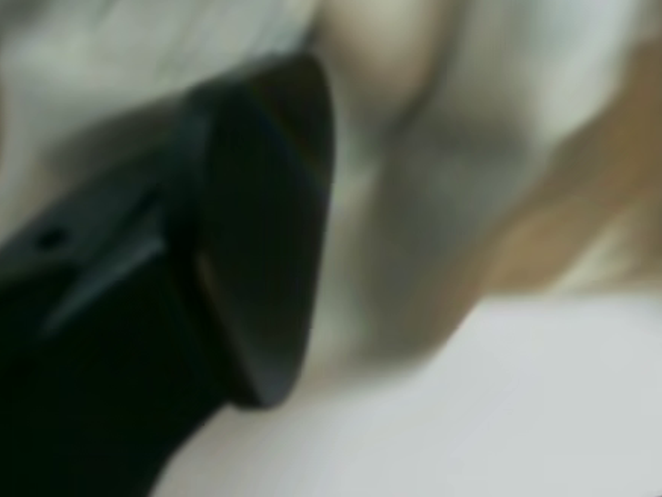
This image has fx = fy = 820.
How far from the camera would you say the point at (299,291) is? about 4.3in
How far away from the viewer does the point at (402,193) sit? about 5.6in
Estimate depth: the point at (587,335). about 6.6in
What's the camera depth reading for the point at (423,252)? about 5.7in
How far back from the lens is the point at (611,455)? about 6.8in
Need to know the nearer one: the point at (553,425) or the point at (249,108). the point at (249,108)
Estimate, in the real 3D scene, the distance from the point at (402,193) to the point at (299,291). about 1.6in
